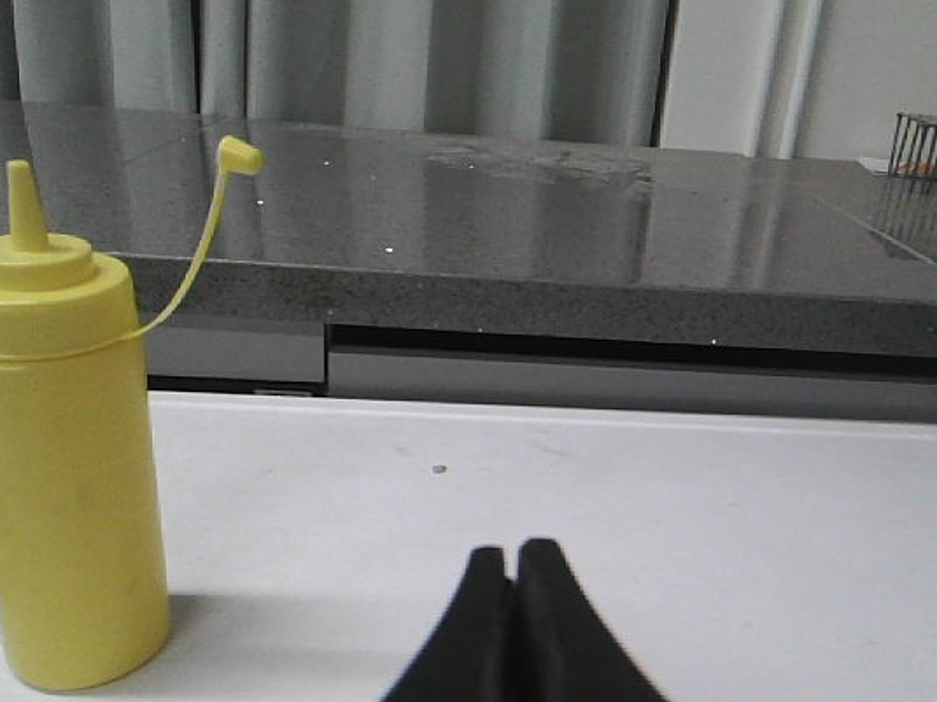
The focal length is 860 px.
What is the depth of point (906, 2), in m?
1.085
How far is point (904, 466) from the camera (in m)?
0.564
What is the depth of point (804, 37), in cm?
108.2
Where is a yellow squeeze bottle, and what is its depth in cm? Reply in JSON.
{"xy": [53, 403], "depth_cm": 29.5}
